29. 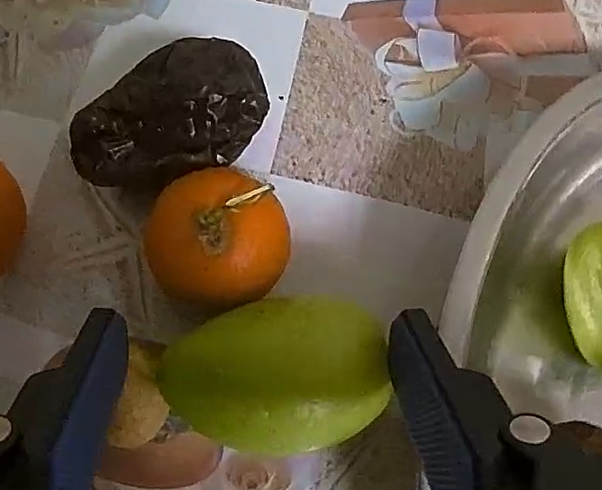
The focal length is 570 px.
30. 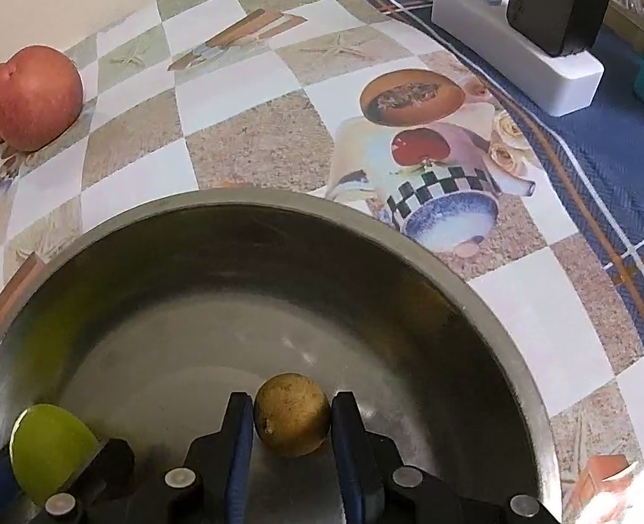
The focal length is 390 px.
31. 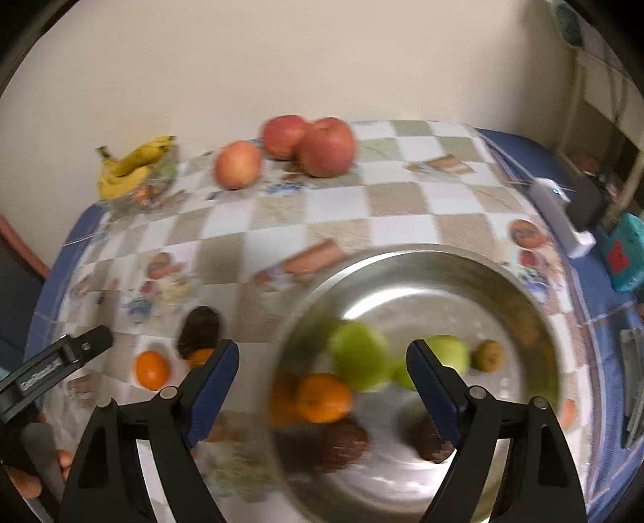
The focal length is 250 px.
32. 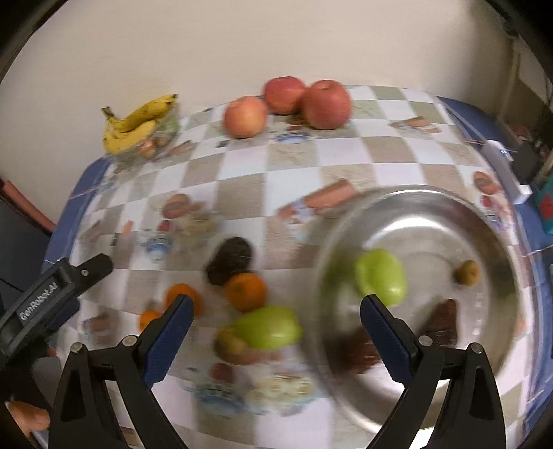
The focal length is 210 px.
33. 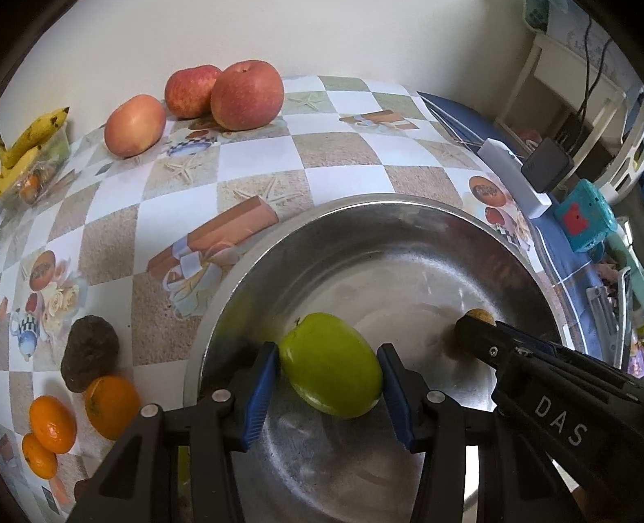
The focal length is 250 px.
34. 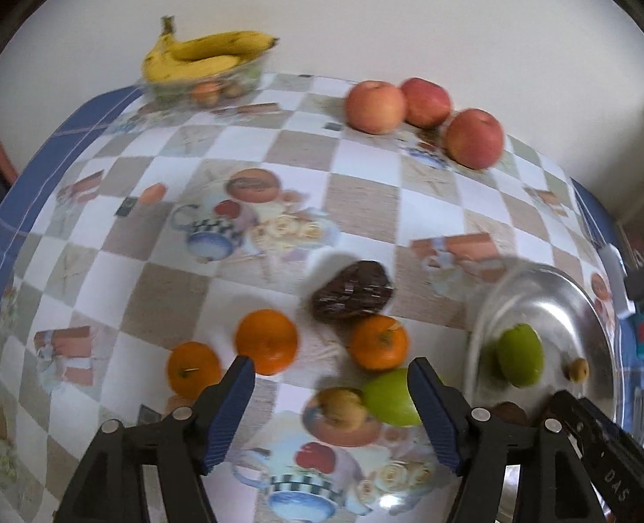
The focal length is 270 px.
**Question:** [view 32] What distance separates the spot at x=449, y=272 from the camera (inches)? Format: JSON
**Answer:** {"result_in": 6.4}

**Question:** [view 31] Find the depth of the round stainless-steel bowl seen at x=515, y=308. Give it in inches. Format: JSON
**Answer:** {"result_in": 6.2}

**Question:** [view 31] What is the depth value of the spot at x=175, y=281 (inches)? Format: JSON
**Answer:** {"result_in": 10.1}

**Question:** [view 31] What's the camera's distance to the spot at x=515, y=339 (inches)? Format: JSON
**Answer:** {"result_in": 6.1}

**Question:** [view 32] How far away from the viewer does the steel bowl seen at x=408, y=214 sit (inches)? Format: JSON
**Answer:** {"result_in": 7.4}

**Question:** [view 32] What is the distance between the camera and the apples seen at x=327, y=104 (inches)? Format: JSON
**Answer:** {"result_in": 9.6}

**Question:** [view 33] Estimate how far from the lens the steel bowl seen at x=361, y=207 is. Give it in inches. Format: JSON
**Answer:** {"result_in": 5.5}

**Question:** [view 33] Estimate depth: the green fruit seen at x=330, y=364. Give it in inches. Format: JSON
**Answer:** {"result_in": 3.7}

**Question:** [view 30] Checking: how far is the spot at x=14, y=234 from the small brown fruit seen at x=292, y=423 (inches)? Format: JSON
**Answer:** {"result_in": 8.3}

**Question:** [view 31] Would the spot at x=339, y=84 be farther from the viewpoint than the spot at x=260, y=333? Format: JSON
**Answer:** {"result": true}

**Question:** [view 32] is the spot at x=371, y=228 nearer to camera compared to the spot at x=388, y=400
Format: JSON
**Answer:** {"result": false}

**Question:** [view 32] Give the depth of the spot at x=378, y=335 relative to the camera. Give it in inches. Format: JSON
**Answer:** {"result_in": 3.3}

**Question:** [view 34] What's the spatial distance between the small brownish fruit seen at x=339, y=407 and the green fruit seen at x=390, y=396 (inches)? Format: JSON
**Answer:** {"result_in": 1.2}

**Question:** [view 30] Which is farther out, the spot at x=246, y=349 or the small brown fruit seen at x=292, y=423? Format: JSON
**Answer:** {"result": "spot at x=246, y=349"}

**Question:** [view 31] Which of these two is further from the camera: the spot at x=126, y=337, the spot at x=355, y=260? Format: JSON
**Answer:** {"result": "spot at x=126, y=337"}

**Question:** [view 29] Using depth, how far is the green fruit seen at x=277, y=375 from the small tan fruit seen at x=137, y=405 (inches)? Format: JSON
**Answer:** {"result_in": 1.5}

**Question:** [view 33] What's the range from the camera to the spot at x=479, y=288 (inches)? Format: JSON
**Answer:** {"result_in": 6.1}

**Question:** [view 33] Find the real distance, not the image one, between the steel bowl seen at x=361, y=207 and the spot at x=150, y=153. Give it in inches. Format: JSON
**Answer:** {"result_in": 8.8}

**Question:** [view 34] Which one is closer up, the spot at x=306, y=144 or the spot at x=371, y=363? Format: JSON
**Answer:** {"result": "spot at x=371, y=363"}

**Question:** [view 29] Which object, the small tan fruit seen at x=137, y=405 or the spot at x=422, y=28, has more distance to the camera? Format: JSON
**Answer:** {"result": "spot at x=422, y=28"}

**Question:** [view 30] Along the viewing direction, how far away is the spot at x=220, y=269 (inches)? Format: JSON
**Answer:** {"result_in": 6.0}

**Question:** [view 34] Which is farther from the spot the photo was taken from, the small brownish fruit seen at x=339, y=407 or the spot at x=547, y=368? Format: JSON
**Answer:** {"result": "spot at x=547, y=368"}

